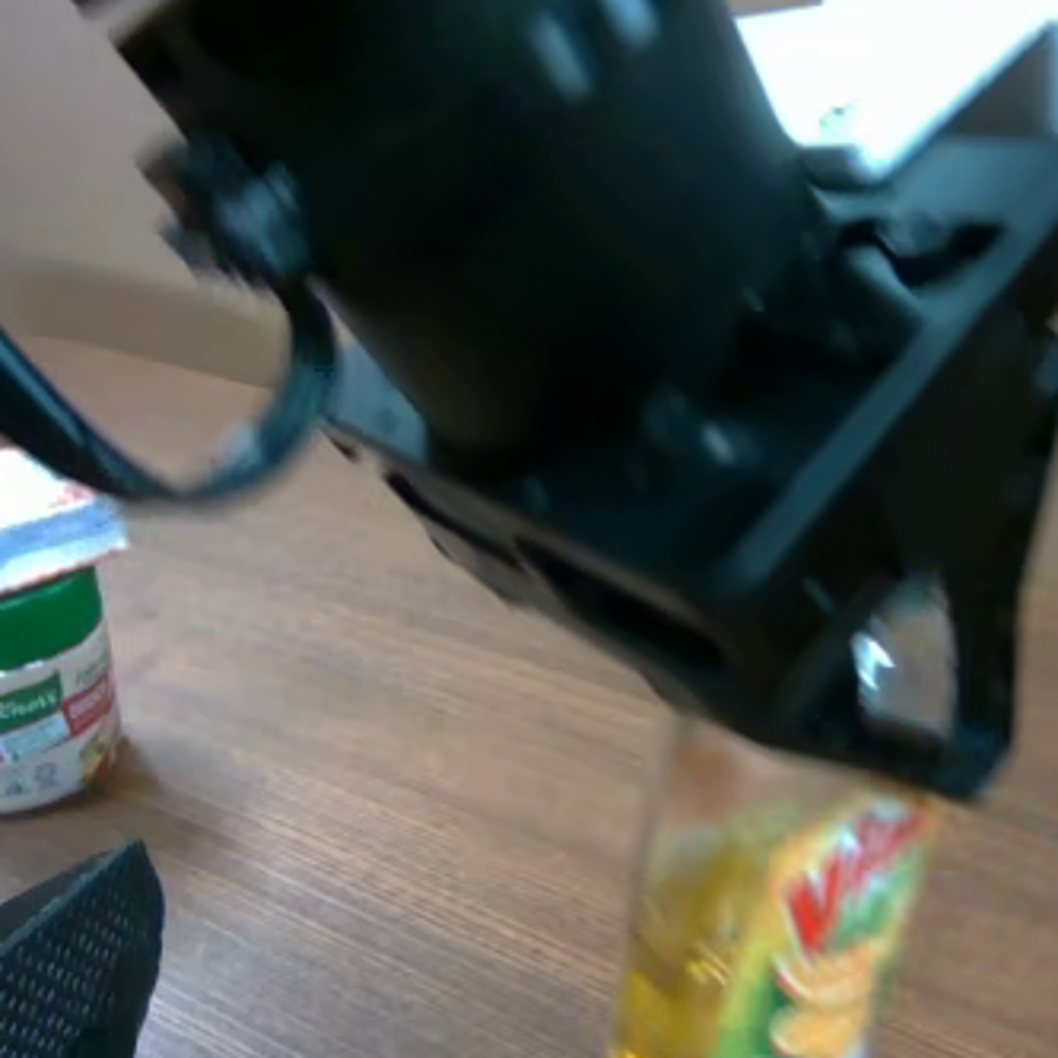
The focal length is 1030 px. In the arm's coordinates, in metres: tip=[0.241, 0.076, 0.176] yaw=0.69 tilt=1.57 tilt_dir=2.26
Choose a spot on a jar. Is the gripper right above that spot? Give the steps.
Jar: pixel (1, 668)
Going straight down, the gripper lands: below the image
Error right in the image: about -0.200 m
Error up in the image: about 0.208 m
Image right, in the arm's axes = (cos(yaw), sin(yaw)) = (cos(0.69), sin(0.69)) = (0.771, 0.637)
Image up, in the arm's axes = (-sin(yaw), cos(yaw)) = (-0.637, 0.771)
Move = error right * image right + error up * image up = -0.200 * (0.771, 0.637) + 0.208 * (-0.637, 0.771) = (-0.287, 0.033) m
Target = tip + move = (0.241, 0.076) + (-0.287, 0.033) = (-0.046, 0.109) m
Distance to move = sqrt((-0.287)^2 + 0.033^2) = 0.289 m
Lined up (within 0.02 m)? 0.289 >= 0.02, so no
